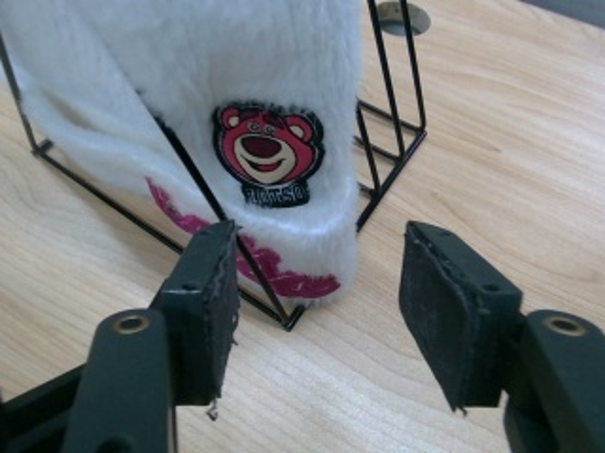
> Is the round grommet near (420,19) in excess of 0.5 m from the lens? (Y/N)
N
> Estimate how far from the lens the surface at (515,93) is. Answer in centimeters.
Around 30.1 cm.
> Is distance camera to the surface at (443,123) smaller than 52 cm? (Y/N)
Y
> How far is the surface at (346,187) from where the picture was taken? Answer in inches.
That's 5.9 in.
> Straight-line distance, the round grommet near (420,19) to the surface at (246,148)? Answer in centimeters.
They're about 27.8 cm apart.
